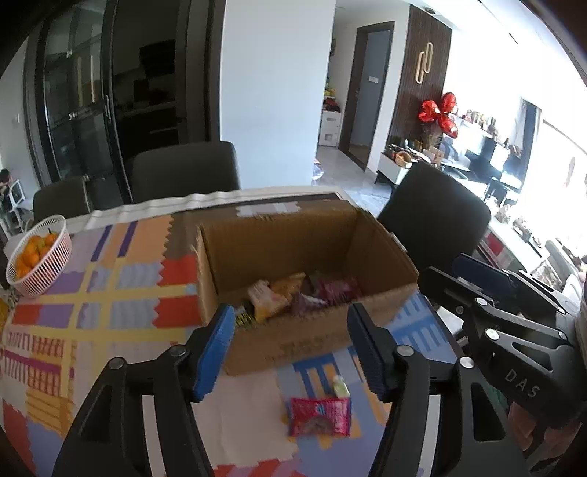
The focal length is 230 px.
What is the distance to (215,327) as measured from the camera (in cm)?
9.3

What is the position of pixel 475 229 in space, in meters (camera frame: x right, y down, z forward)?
(0.580, -0.063, 0.532)

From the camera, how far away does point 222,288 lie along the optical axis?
0.349m

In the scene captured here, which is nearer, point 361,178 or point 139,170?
point 139,170

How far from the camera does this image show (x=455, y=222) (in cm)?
58.9

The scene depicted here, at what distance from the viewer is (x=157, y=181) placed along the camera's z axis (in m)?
0.623

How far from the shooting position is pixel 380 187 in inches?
97.69

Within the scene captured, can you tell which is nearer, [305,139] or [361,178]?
[305,139]

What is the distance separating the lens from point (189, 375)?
6.6 centimetres

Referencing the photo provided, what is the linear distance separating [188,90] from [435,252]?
5.179 ft

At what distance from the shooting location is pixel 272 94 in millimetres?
1052

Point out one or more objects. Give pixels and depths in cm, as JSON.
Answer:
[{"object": "red snack packet", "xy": [318, 417], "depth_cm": 22.4}, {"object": "open cardboard box", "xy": [294, 345], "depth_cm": 22.6}]

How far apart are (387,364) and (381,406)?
10.45 inches

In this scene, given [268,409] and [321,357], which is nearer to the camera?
[268,409]

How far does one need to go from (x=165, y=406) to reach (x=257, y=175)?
4.776ft

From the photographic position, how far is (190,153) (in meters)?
0.634

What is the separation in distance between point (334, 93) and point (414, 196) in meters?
3.387

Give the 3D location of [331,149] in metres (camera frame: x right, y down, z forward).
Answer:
(0.653, -1.584, 3.299)
